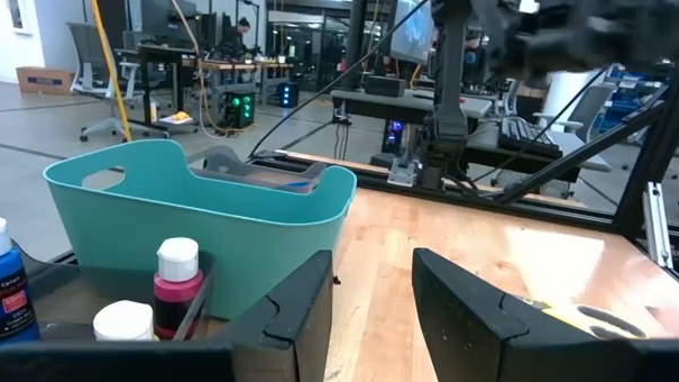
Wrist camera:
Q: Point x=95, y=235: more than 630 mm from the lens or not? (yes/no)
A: no
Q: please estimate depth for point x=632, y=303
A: approx. 446 mm
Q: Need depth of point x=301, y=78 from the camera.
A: approx. 4961 mm
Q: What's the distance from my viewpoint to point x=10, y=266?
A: approx. 252 mm
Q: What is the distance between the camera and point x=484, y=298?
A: approx. 72 mm
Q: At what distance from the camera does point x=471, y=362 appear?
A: approx. 69 mm
